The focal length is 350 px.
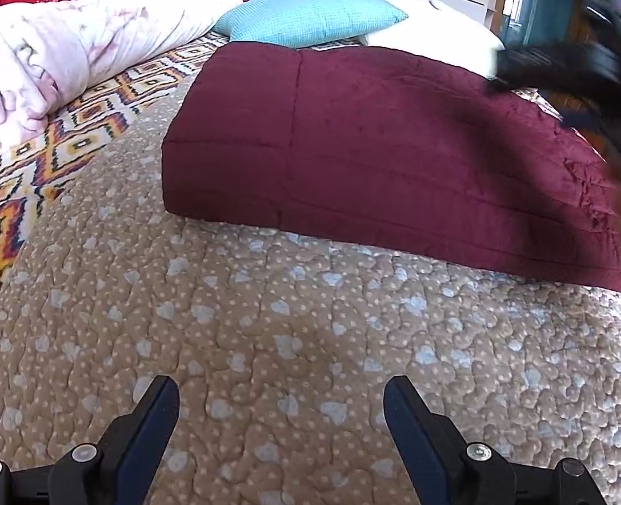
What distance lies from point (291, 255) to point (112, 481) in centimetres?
21.4

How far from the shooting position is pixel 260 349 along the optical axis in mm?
208

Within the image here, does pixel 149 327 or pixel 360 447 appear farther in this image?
pixel 149 327

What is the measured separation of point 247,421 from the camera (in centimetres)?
17.3

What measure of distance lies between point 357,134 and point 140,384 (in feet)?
0.748

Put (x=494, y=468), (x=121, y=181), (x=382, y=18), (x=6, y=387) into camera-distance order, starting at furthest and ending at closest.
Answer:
(x=382, y=18)
(x=121, y=181)
(x=6, y=387)
(x=494, y=468)

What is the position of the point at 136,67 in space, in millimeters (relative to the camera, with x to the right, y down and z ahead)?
(-380, -433, 651)

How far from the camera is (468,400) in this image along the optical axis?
192 millimetres

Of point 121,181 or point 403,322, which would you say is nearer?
point 403,322

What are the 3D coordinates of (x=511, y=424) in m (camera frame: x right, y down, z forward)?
(0.131, 0.104, 0.179)

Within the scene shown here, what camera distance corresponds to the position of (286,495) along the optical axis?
5.70 inches

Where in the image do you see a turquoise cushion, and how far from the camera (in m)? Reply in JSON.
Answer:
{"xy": [313, 16], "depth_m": 0.671}

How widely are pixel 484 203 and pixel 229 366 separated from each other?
212mm

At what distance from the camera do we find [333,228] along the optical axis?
0.261m

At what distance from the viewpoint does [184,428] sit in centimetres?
16.5

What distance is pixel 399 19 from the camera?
2.324 feet

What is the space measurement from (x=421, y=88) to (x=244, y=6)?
0.690 m

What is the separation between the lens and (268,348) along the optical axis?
8.18 inches

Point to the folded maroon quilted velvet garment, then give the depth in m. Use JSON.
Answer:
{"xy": [371, 147], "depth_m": 0.250}
